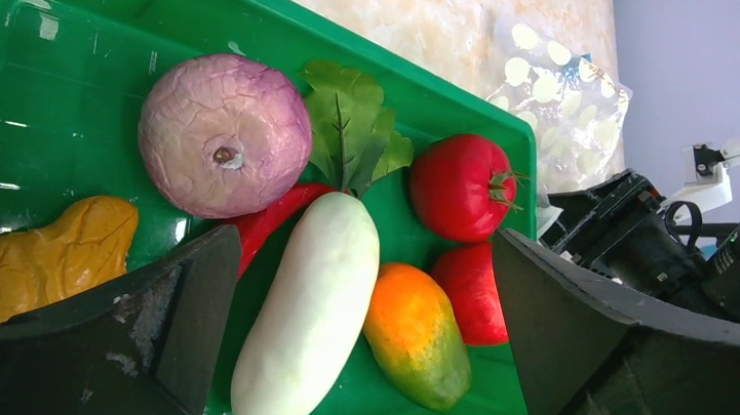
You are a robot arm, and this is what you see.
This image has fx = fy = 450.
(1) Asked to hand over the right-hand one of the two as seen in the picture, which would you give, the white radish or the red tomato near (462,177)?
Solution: the red tomato
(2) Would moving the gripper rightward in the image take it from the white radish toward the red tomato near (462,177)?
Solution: yes
